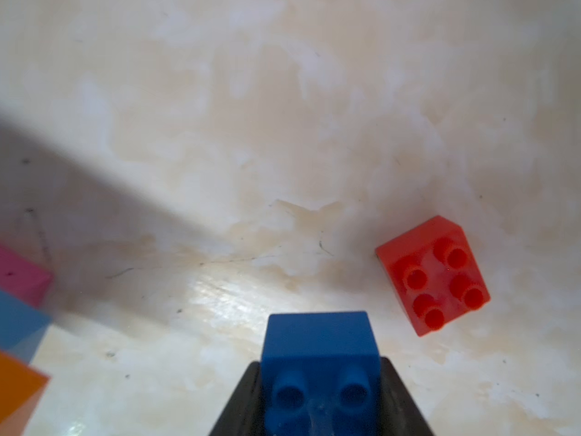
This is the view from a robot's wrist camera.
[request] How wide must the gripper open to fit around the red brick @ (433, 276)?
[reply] 3.1 cm
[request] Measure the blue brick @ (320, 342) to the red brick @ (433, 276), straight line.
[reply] 5.4 cm
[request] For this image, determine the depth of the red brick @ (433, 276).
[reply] 11.8 cm
